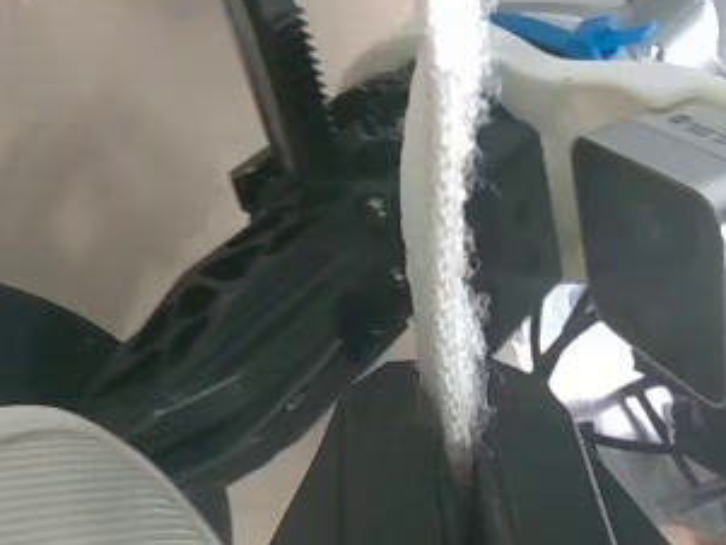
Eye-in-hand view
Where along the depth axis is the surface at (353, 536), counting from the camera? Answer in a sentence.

The camera sees the surface at (353, 536) at a depth of 2.5 inches.

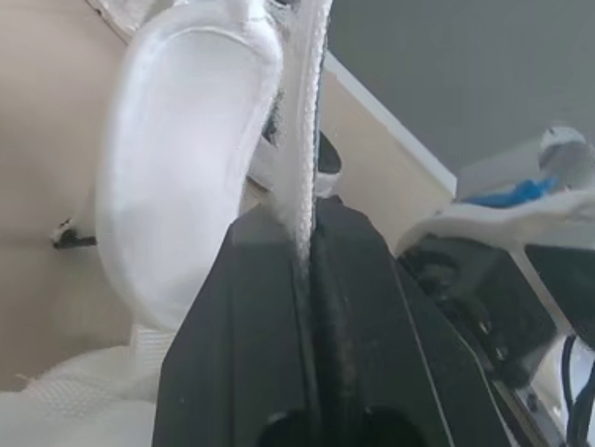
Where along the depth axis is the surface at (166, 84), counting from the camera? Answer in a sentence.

The camera sees the surface at (166, 84) at a depth of 5.5 inches.

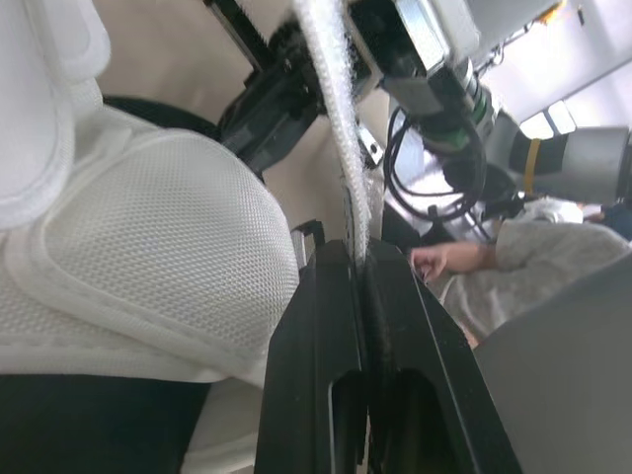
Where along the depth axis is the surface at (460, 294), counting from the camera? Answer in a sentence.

The camera sees the surface at (460, 294) at a depth of 37.5 inches.

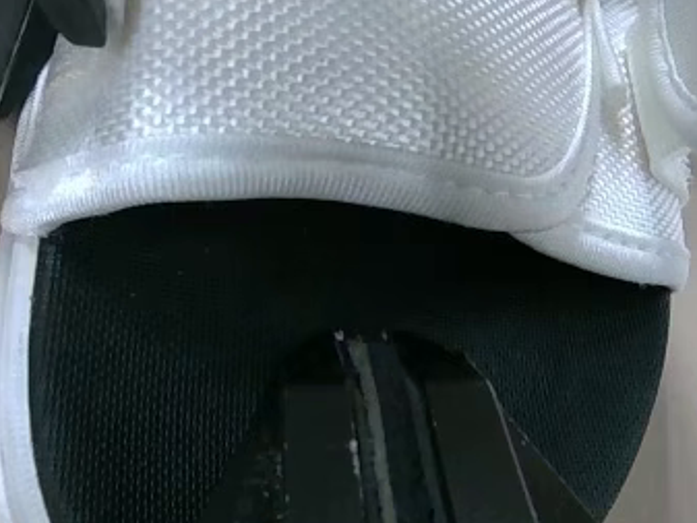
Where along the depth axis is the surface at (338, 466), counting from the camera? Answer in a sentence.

The camera sees the surface at (338, 466) at a depth of 2.5 inches.

